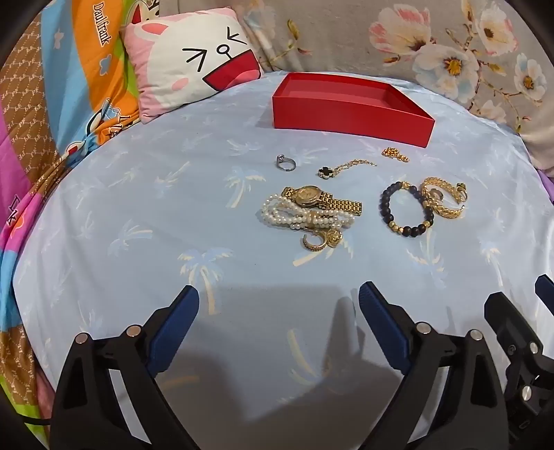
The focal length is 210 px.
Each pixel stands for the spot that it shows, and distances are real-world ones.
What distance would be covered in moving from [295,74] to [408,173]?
0.360 meters

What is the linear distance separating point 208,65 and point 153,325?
542 mm

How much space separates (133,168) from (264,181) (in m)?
0.199

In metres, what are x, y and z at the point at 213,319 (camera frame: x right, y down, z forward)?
(-0.039, 0.058, 0.118)

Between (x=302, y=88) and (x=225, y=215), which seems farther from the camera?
(x=302, y=88)

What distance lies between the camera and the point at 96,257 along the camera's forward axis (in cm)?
14.7

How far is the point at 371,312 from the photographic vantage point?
0.093 m

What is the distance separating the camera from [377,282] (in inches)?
5.06

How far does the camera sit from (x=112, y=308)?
0.116 m

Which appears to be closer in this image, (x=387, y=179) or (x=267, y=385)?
(x=267, y=385)

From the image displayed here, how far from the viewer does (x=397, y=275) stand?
130mm

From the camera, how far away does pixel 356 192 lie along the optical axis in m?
0.187

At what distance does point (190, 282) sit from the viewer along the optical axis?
13.4 cm

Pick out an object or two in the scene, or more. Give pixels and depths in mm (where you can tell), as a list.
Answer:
- floral blanket [416, 42]
- colourful striped blanket [69, 87]
- black bead bracelet [407, 209]
- silver ring [285, 163]
- cartoon cat pillow [187, 62]: 358 mm
- black clover chain [343, 168]

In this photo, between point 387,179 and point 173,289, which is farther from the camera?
point 387,179

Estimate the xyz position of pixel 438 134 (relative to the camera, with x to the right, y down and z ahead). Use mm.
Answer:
(315, -177, 300)

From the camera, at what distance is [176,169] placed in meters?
0.227

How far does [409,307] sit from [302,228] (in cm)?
9.8
